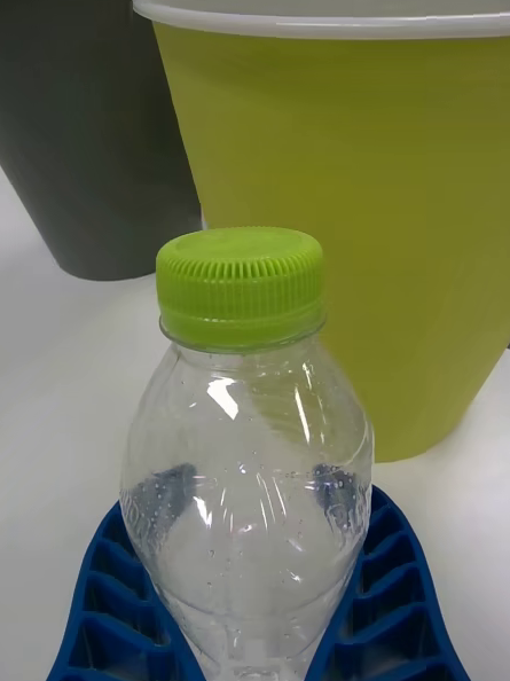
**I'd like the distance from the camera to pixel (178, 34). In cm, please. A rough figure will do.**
I'd estimate 13 cm.

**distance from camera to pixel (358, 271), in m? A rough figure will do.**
Depth: 0.16 m.

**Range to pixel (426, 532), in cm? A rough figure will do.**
It's roughly 25 cm from the lens.

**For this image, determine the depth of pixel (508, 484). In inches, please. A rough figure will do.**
Looks like 10 in.

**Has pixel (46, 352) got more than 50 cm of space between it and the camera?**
no

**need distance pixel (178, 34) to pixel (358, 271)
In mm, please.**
Just about 96 mm.

